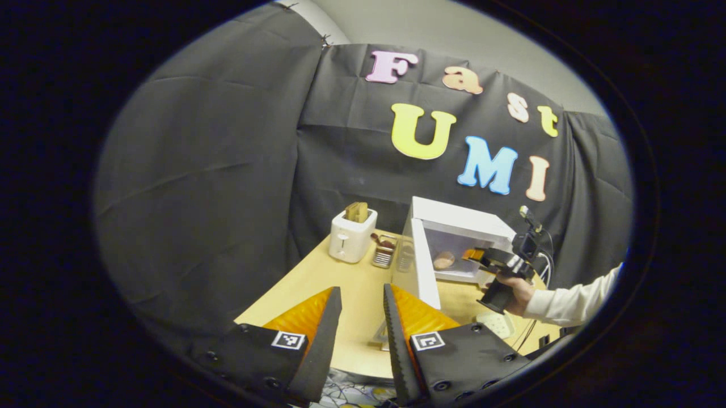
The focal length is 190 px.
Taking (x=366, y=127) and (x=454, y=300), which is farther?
(x=366, y=127)

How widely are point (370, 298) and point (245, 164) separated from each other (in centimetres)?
74.5

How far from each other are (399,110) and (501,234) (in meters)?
0.82

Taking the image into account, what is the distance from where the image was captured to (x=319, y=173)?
37.86 inches

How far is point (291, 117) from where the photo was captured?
30.15 inches

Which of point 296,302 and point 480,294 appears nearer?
point 296,302

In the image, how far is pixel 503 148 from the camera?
0.77m

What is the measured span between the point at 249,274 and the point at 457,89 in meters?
1.63

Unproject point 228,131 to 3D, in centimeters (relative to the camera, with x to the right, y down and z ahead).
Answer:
(-51.8, -33.7, 49.3)

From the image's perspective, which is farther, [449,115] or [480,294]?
[449,115]

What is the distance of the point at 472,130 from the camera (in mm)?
796

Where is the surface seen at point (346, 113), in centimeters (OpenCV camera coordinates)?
(-8.9, -57.9, 84.4)

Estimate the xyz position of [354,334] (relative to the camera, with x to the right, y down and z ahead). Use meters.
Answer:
(-0.022, 0.356, 0.348)

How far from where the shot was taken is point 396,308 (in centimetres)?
10.0

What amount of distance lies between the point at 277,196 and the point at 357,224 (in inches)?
19.39

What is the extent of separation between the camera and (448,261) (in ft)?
1.91

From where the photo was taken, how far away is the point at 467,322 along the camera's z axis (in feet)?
1.26

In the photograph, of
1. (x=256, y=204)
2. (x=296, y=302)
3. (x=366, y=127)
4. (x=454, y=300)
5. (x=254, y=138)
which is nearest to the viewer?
(x=296, y=302)

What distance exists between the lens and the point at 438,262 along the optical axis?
592 millimetres

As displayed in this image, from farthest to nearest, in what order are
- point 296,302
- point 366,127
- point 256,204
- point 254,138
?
point 366,127 → point 256,204 → point 254,138 → point 296,302

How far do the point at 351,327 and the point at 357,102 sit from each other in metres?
1.09

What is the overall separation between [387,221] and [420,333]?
945mm

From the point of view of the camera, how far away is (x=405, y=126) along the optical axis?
0.85 m
